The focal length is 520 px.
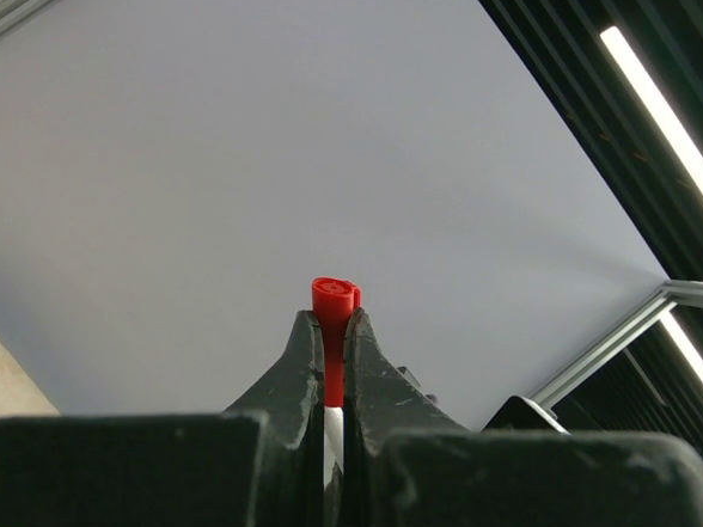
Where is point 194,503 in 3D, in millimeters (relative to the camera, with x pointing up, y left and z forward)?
(-15, 10, 32)

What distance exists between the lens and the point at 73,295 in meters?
0.802

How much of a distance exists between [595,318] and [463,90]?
0.472 m

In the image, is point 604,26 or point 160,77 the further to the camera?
point 604,26

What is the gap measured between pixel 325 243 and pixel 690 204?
2.533 m

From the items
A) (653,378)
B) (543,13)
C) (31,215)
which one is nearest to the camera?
(31,215)

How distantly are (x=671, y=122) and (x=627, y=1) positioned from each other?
563mm

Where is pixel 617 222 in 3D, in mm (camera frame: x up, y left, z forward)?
(74, -479, 941)

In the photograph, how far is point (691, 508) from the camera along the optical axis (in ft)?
0.108

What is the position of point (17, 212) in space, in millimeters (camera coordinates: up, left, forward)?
(81, 525, 787)

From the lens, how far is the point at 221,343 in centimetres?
83.9

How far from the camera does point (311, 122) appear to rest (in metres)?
0.851

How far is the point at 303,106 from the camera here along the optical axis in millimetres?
848

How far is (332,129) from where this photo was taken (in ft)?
2.811

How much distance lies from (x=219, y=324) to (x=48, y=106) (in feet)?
1.435

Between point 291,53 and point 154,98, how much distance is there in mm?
233

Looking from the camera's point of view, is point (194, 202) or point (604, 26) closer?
point (194, 202)

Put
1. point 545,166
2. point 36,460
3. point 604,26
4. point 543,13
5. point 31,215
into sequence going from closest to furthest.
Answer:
point 36,460, point 31,215, point 545,166, point 604,26, point 543,13

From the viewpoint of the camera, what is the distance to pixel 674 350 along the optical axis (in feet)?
11.584

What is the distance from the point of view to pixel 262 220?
0.845 metres

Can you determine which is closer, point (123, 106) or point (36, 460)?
point (36, 460)

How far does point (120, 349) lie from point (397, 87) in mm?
626

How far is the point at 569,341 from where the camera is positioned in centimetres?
93.8
